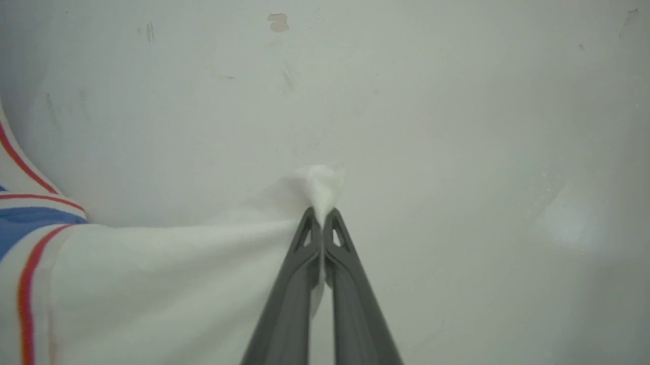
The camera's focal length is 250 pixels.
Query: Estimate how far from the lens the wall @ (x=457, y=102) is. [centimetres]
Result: About 25.3 cm
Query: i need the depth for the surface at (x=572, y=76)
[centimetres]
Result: About 29.0 cm
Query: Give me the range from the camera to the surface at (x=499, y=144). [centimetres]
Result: About 26.3 cm
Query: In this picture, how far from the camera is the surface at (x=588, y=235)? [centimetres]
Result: About 28.1 cm
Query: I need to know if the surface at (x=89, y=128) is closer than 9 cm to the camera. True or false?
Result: False
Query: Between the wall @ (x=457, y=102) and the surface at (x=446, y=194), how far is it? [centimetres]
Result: About 9.5 cm
